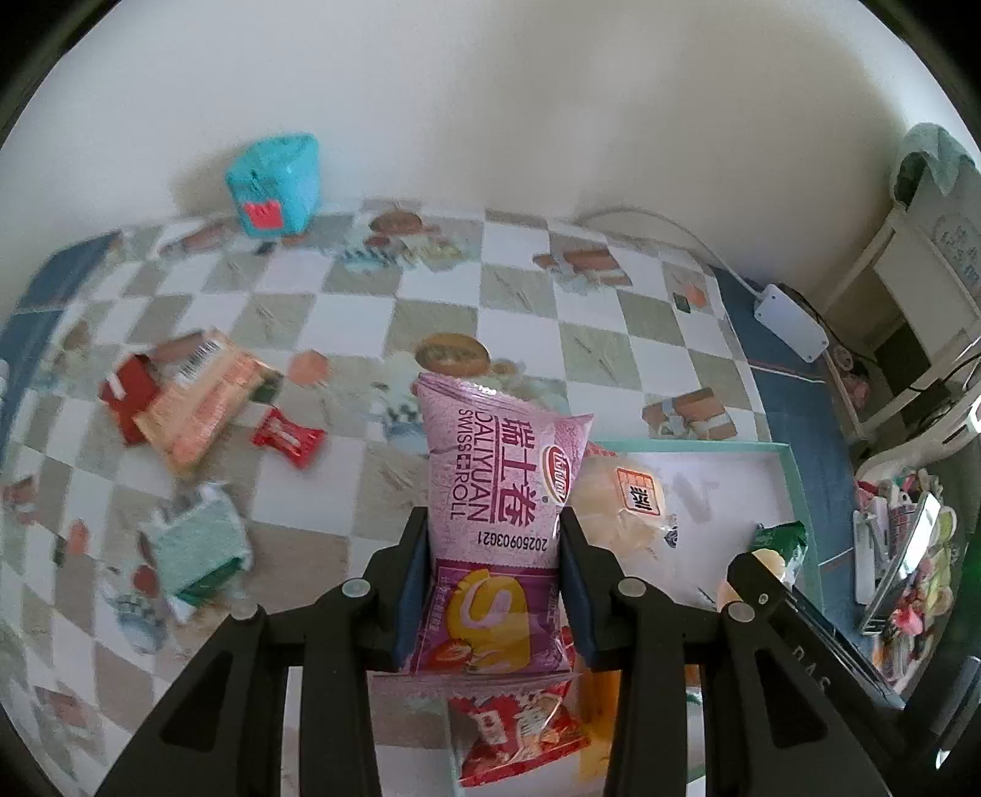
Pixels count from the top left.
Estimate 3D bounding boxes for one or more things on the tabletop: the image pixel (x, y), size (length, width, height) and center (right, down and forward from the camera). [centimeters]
- orange snack package: [187, 415], [8.9, 5.9, 3.9], [-18.5, 0.0, 19.1] cm

